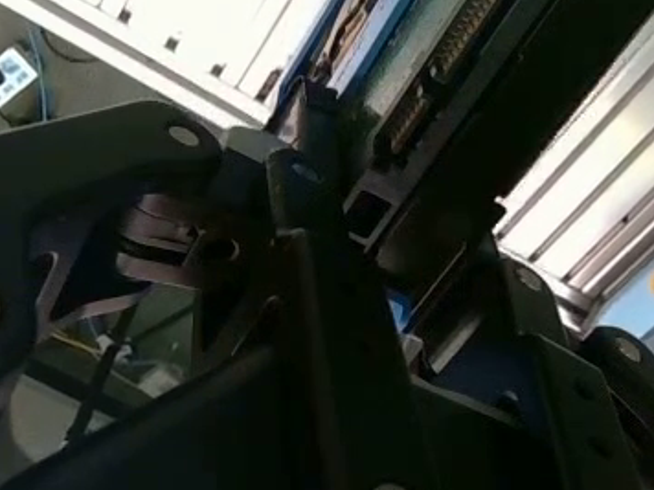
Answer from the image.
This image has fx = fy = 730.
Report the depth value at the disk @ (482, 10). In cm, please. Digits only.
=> 11.0
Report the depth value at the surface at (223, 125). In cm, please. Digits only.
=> 58.9
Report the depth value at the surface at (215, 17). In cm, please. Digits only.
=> 54.3
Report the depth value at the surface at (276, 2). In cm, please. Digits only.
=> 53.4
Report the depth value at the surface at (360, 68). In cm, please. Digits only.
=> 15.8
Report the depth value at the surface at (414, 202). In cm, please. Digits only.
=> 12.3
